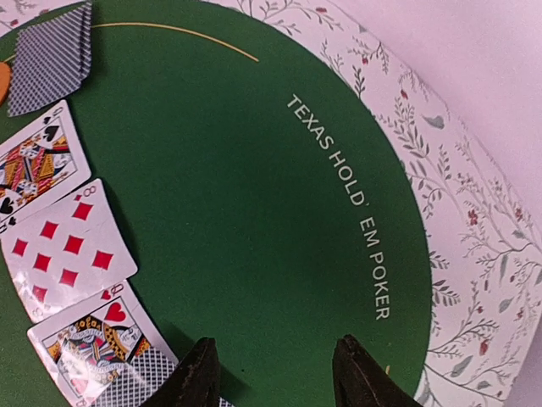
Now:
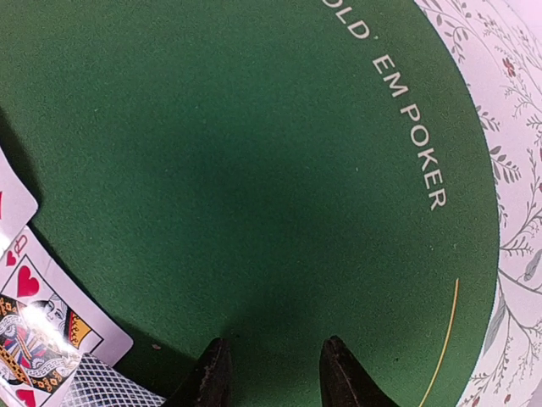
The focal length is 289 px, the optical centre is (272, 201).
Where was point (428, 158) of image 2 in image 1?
[381, 287]
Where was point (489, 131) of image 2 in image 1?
[437, 269]
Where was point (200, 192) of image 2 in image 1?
[240, 288]
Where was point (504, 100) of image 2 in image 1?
[459, 245]
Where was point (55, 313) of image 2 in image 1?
[132, 335]
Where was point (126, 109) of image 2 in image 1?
[206, 230]
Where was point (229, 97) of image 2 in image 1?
[267, 237]
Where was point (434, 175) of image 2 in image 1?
[383, 299]
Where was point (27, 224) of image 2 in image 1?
[126, 278]
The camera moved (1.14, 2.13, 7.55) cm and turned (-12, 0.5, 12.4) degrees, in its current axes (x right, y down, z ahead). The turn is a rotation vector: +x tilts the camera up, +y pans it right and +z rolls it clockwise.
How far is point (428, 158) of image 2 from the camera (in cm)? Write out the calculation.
Same point in image 1: (381, 287)
Lens distortion: too large to triangulate
Depth by eye ≈ 11.2 cm
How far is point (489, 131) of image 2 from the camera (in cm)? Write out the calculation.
Same point in image 1: (437, 269)
Lens distortion: too large to triangulate
Depth by eye ≈ 12.5 cm
